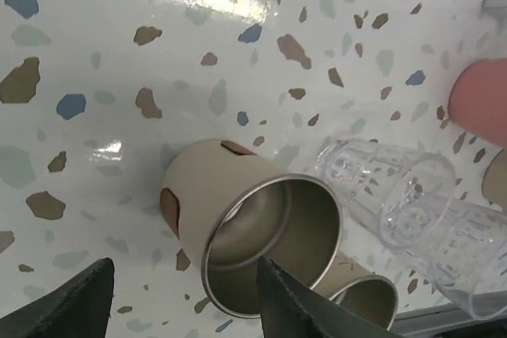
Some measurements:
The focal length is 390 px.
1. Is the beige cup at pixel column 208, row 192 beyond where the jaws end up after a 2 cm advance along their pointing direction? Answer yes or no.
Yes.
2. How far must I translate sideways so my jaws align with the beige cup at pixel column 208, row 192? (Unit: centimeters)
0.9 cm to the right.
